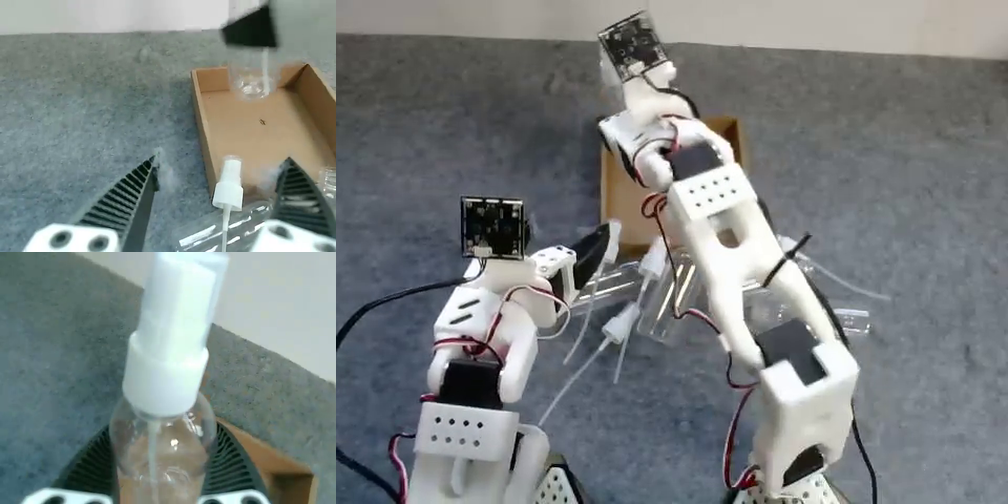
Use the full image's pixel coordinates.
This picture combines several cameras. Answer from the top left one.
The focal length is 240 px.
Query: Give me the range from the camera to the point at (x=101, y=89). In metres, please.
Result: 0.333 meters.
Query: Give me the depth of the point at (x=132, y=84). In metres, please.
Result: Looks like 0.339 meters.
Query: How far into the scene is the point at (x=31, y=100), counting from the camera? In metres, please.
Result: It's roughly 0.321 meters from the lens.
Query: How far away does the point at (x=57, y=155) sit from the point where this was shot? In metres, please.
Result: 0.269 meters, roughly.
